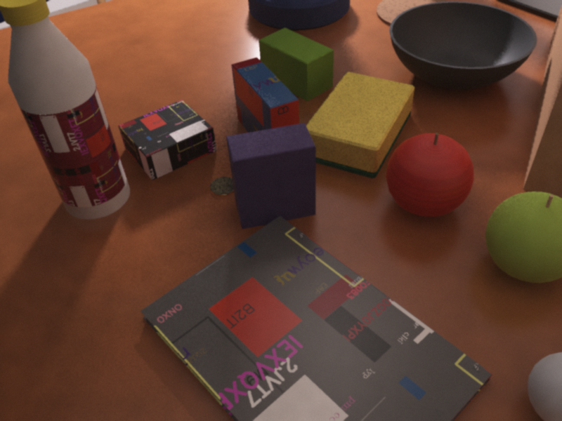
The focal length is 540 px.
Is the block at (298, 62) located more distant from the camera compared to the bottle at (64, 112)? (yes/no)
Answer: Yes
Tell me how far into the scene the box at (273, 174) sits, measured from the camera. Give it in cm. Answer in a sentence.
Answer: The distance between the lens and the box at (273, 174) is 42.5 cm.
Work out how far the coin at (222, 186) is from the camera's viewpoint. Give it in cm. Answer in a sentence.
Answer: The coin at (222, 186) lies at roughly 49.7 cm from the camera.
Is the spot at pixel (454, 179) nearer the camera than the spot at pixel (399, 85), or is it the reverse? Answer in a sentence.
Answer: In this photo, of the spot at pixel (454, 179) and the spot at pixel (399, 85), the one closer to the camera is the spot at pixel (454, 179).
For this image, determine the depth of the spot at pixel (539, 34). Give it in cm. Answer in a sentence.
Answer: Looking through the camera, the spot at pixel (539, 34) is about 67.6 cm away.
